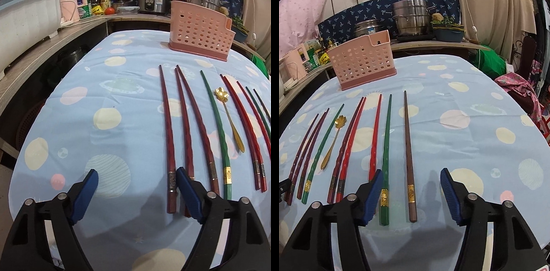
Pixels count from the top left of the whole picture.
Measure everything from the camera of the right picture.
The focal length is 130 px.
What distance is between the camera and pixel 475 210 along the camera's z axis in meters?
0.06

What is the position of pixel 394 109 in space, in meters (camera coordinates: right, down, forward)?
(-0.035, -0.047, 0.231)

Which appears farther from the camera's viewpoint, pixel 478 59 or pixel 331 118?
pixel 478 59

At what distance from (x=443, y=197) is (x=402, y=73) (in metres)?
0.35

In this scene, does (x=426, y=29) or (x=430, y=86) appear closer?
(x=430, y=86)

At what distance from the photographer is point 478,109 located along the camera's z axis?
0.21 meters

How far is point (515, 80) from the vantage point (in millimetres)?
739

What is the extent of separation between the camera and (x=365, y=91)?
0.30 metres

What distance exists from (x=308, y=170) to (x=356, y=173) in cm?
10.8

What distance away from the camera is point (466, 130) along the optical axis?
17.7 cm

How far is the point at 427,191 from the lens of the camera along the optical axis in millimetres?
128

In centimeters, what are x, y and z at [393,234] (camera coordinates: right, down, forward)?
(-2.0, 9.8, 10.0)

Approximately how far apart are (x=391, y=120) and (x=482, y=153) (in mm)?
147

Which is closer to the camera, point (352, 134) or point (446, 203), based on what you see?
point (446, 203)

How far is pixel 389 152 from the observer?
0.17 meters

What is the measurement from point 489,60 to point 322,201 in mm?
1161

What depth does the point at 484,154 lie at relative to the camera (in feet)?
0.48
